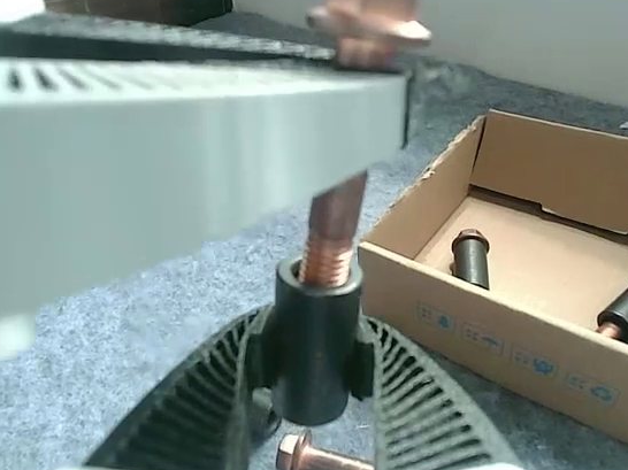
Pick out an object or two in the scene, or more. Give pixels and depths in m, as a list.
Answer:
- black sleeve (308, 343): 0.105 m

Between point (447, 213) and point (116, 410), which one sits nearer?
point (116, 410)

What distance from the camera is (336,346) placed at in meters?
0.106

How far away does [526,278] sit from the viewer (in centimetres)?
28.0

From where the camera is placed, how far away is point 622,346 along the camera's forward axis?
0.182 m

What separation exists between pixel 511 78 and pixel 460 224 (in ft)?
0.789

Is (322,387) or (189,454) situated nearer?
(189,454)

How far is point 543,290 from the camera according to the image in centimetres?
27.2

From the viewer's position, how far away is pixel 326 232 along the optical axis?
0.319ft

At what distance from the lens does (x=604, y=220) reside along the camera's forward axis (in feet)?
0.975

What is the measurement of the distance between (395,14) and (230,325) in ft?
0.231

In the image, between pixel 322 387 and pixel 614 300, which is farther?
pixel 614 300

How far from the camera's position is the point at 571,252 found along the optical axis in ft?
0.955

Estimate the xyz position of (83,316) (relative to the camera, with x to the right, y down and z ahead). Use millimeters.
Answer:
(-128, 45, 298)

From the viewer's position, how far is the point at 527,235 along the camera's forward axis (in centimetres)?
30.7

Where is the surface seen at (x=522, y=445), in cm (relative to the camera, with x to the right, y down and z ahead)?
(8.6, 8.7, 21.2)

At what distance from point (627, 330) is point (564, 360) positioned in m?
0.056
